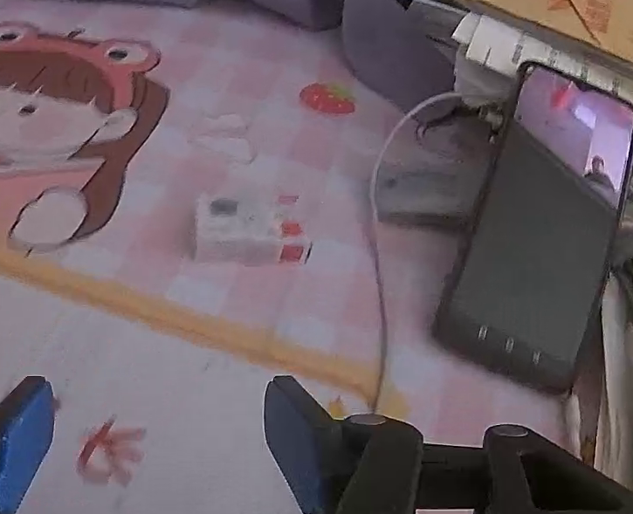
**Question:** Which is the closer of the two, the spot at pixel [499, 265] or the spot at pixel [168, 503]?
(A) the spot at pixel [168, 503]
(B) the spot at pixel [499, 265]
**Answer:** (A)

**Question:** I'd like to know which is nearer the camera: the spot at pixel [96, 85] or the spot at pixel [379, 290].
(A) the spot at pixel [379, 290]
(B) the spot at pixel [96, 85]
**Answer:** (A)

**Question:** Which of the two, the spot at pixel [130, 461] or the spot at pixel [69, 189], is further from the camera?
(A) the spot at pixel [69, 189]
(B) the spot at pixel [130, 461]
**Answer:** (A)

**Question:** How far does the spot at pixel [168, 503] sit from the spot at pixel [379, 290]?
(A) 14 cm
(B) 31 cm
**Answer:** (A)

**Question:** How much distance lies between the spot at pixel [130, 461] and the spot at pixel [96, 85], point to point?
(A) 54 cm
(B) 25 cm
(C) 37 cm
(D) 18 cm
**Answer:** (B)

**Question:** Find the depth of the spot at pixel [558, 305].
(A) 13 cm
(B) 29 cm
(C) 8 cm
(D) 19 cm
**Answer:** (B)

